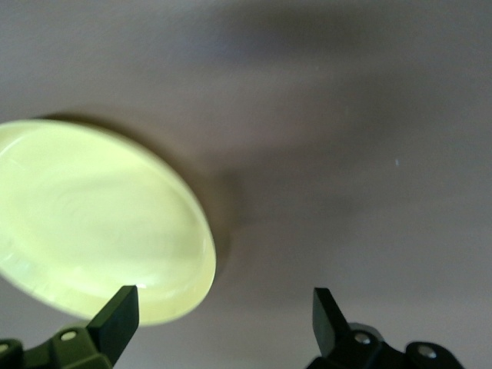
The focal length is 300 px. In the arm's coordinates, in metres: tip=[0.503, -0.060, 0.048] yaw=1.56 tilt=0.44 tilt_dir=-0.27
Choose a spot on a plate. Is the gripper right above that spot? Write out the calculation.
Plate: pixel (93, 223)
Where the gripper would land: (241, 229)
Error right in the image ≈ -0.113 m
Error up in the image ≈ -0.003 m
Image right, in the arm's axes = (cos(yaw), sin(yaw)) = (cos(1.56), sin(1.56)) = (0.011, 1.000)
Image up, in the arm's axes = (-sin(yaw), cos(yaw)) = (-1.000, 0.011)
Move = error right × image right + error up × image up = -0.113 × (0.011, 1.000) + (-0.003) × (-1.000, 0.011) = (0.002, -0.113) m
Goal = tip + move = (0.503, -0.060) + (0.002, -0.113) = (0.505, -0.173) m
Distance to move = √(0.002² + (-0.113)²) = 0.113 m
Lined up (within 0.02 m)? 0.113 ≥ 0.02, so no
